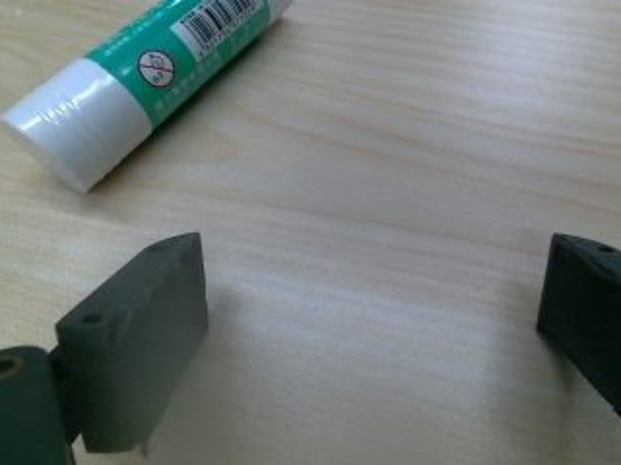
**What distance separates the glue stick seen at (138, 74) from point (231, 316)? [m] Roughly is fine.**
They're about 0.07 m apart.

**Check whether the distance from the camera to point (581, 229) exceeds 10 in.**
No

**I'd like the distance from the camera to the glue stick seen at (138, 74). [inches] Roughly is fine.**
Around 4 in.

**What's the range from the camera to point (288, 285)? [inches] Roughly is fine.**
The camera is 4 in from point (288, 285).

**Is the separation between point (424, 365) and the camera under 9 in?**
Yes

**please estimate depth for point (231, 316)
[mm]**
I'd say 104 mm.

